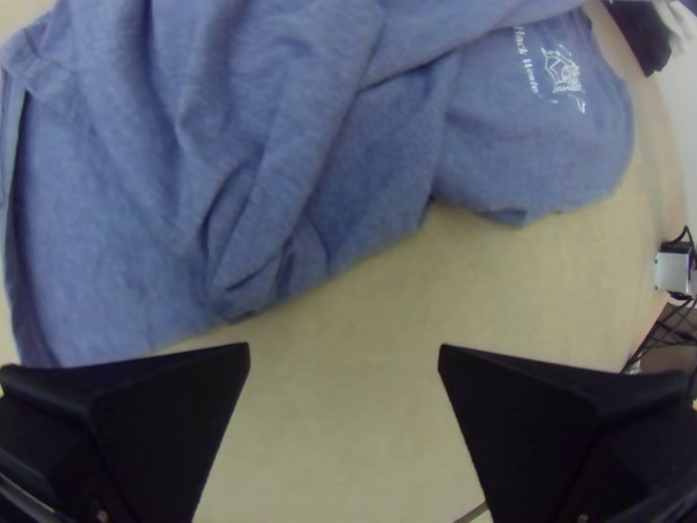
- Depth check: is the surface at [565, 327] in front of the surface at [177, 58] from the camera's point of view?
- no
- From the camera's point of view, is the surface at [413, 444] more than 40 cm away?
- no
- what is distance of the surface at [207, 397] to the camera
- 7.7 cm
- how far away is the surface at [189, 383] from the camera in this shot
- 6.8 cm
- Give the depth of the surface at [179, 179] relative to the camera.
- 14.0 cm
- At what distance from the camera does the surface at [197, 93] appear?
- 13.9 cm
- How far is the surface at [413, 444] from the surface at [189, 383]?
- 17.4 cm
